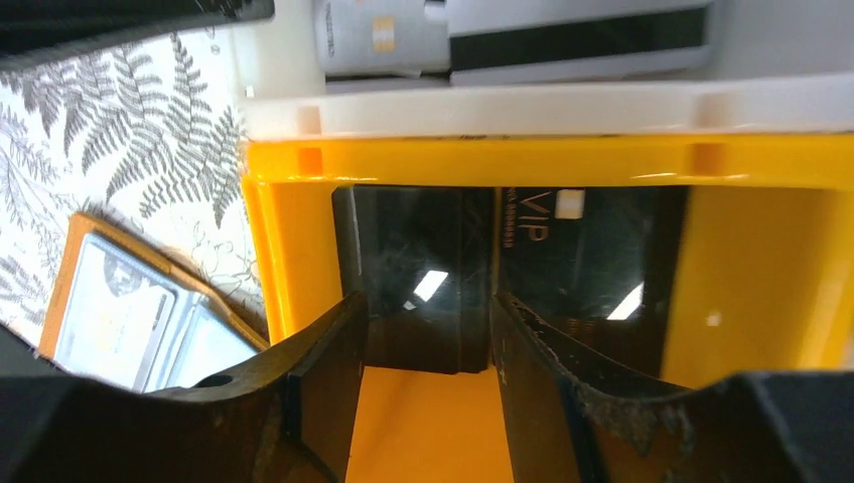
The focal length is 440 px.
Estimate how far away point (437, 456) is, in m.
0.145
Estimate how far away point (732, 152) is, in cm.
8.7
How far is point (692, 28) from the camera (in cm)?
14.1
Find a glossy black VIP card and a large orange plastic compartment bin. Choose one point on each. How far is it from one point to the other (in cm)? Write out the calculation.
Glossy black VIP card: at (588, 240), depth ≈ 17.1 cm
Large orange plastic compartment bin: at (763, 289), depth ≈ 10.8 cm
Gap in the image plane ≈ 2.5 cm
Depth gap = 17.1 - 10.8 = 6.3 cm
Straight-line distance = √(gap in the image plane² + depth gap²) = √(2.5² + 6.3²) = 6.8 cm
